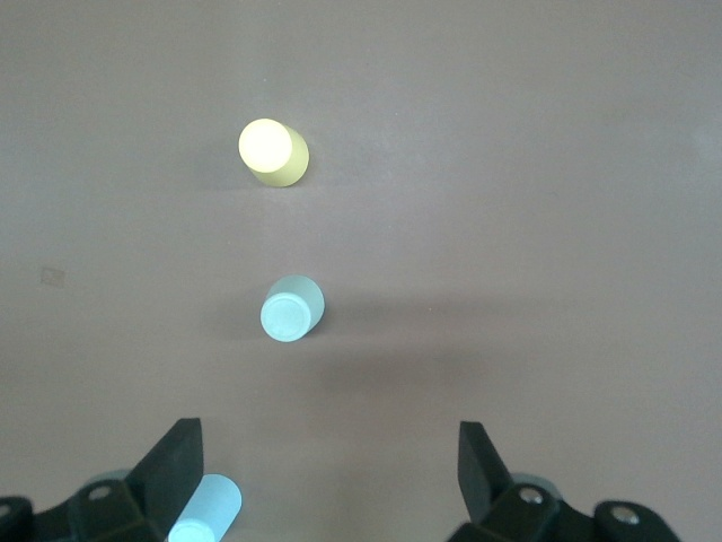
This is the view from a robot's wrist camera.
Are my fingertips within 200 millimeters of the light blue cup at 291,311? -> no
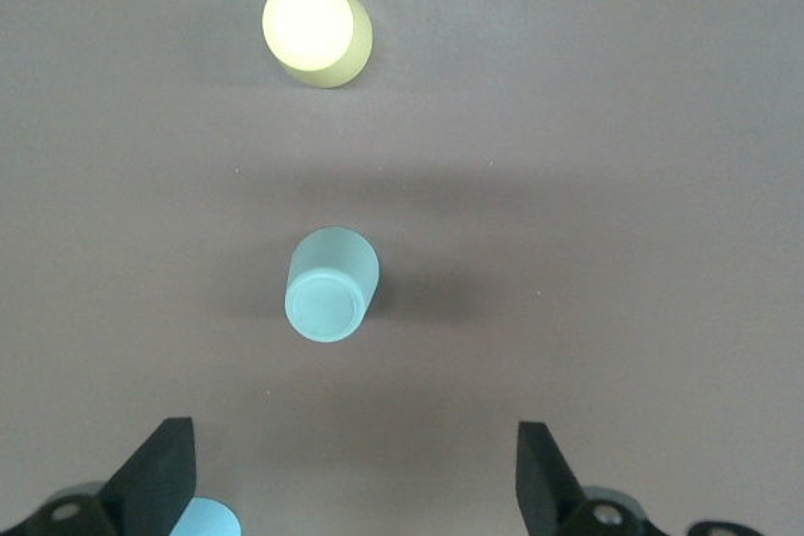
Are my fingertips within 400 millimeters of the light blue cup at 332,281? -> yes
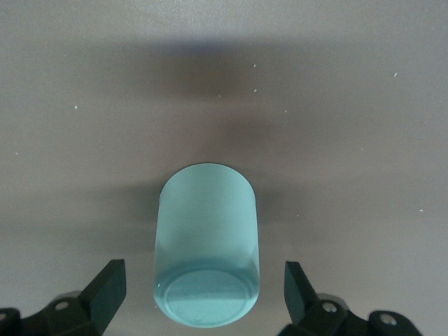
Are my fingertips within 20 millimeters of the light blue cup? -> no
